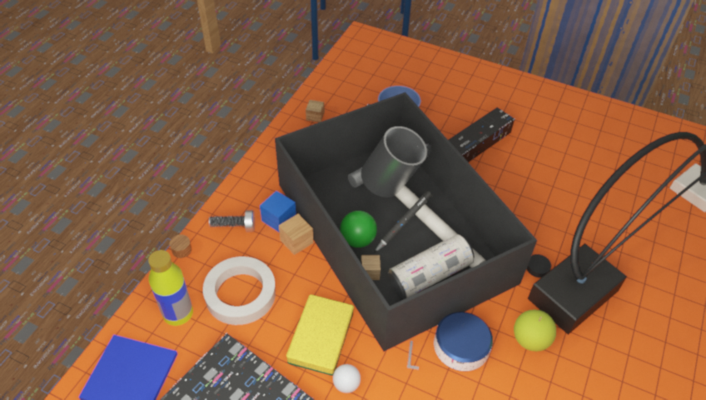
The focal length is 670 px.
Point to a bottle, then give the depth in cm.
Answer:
(169, 289), 95.8 cm

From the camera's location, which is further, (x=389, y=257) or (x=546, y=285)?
(x=389, y=257)

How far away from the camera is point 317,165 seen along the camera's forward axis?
4.037 ft

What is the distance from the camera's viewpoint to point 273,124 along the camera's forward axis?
1327 mm

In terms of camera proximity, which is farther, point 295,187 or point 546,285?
point 295,187

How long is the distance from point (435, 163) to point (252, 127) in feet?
5.08

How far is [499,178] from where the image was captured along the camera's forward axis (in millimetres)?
1245

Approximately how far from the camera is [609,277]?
104.9cm

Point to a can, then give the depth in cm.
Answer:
[463,341], 98.6 cm

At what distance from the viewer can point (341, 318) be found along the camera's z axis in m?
1.02

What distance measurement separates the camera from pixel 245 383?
938 millimetres

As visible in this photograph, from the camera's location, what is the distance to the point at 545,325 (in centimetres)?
98.2

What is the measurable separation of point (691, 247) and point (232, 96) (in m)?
2.00

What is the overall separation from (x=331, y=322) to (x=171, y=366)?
0.24 metres

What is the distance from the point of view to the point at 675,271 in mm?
1118

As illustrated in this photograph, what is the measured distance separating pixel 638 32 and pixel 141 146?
1.80 m

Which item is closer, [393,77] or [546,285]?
[546,285]

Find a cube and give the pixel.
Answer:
(277, 210)

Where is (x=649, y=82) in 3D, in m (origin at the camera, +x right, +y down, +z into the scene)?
(0.977, -0.388, 2.201)

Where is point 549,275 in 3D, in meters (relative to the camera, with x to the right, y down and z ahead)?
(0.309, 0.118, 1.050)
